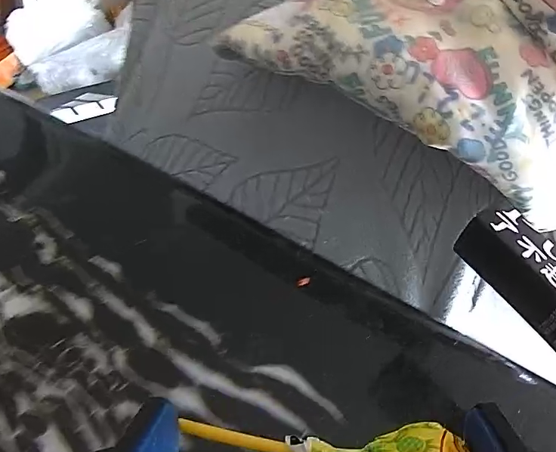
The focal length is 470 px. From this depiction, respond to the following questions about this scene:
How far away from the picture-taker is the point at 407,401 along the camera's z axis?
17.0 centimetres

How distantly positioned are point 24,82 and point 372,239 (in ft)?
5.64

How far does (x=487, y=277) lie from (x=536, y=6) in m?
0.19

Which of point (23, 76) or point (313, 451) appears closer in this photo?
point (313, 451)

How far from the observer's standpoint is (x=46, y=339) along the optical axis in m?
0.17

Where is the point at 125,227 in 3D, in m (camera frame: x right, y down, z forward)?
(-0.074, 0.000, 0.216)

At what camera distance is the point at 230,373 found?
17.1 centimetres

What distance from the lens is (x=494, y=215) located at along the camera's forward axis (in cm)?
14.9

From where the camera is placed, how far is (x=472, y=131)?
0.24m

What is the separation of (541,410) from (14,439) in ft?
0.72

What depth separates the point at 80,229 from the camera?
212mm

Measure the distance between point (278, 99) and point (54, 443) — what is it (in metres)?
0.30

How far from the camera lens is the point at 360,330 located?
19.2 centimetres

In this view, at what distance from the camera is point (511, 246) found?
13.9 centimetres

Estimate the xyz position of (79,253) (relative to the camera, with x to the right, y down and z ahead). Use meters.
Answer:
(-0.092, 0.011, 0.201)

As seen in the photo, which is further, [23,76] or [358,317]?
[23,76]

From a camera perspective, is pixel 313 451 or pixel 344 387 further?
pixel 344 387

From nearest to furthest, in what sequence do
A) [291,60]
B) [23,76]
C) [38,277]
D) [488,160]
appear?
1. [38,277]
2. [488,160]
3. [291,60]
4. [23,76]

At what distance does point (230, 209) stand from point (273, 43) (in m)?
0.12

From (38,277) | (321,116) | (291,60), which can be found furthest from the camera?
(321,116)

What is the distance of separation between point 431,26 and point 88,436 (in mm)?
273

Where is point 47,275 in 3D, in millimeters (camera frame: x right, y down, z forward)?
(-104, 20, 190)

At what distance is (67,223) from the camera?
0.699 ft
